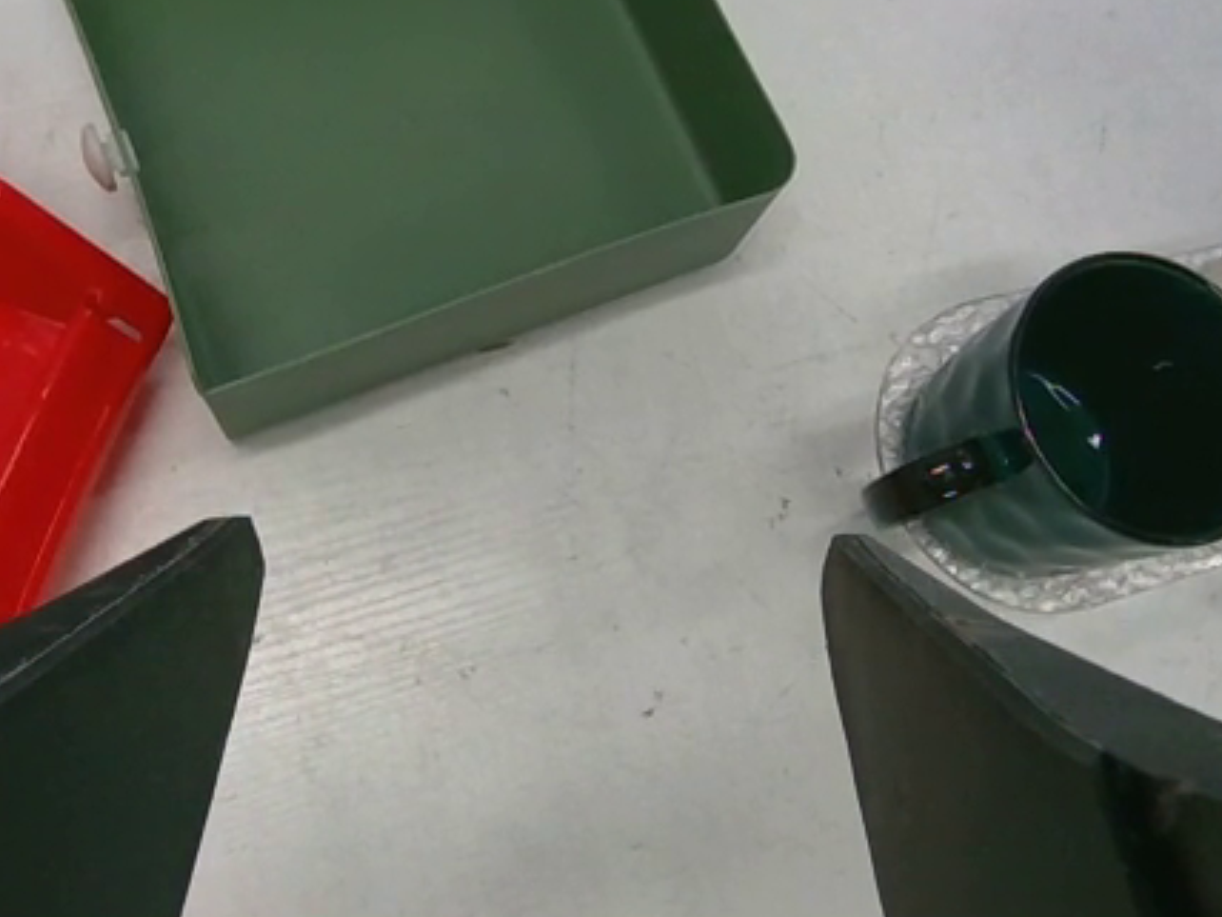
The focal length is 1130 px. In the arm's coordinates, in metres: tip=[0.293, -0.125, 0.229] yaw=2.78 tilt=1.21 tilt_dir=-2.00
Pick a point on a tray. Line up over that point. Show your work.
Tray: pixel (438, 104)
Going straight down, the gripper lands at: (443, 690)
Offset right in the picture ~ -0.012 m
Offset up in the picture ~ 0.204 m
Picture right, in the arm's axes = (cos(yaw), sin(yaw)) = (cos(2.78), sin(2.78)) = (-0.935, 0.354)
Picture up, in the arm's axes = (-sin(yaw), cos(yaw)) = (-0.354, -0.935)
Move = offset right * picture right + offset up * picture up = -0.012 * (-0.935, 0.354) + 0.204 * (-0.354, -0.935) = (-0.061, -0.195) m
Goal = tip + move = (0.293, -0.125) + (-0.061, -0.195) = (0.232, -0.320) m
Length of the move = sqrt((-0.061)**2 + (-0.195)**2) = 0.204 m
Lined up to begin with (within 0.02 m)? 0.204 >= 0.02, so no
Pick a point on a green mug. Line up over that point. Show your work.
Green mug: pixel (1109, 427)
Going straight down, the gripper lands at: (443, 690)
Offset right in the picture ~ 0.226 m
Offset up in the picture ~ 0.093 m
Picture right, in the arm's axes = (cos(yaw), sin(yaw)) = (cos(2.78), sin(2.78)) = (-0.935, 0.354)
Picture up, in the arm's axes = (-sin(yaw), cos(yaw)) = (-0.354, -0.935)
Move = offset right * picture right + offset up * picture up = 0.226 * (-0.935, 0.354) + 0.093 * (-0.354, -0.935) = (-0.244, -0.007) m
Goal = tip + move = (0.293, -0.125) + (-0.244, -0.007) = (0.049, -0.132) m
Length of the move = sqrt((-0.244)**2 + (-0.007)**2) = 0.244 m
Lined up to begin with (within 0.02 m)? 0.244 >= 0.02, so no
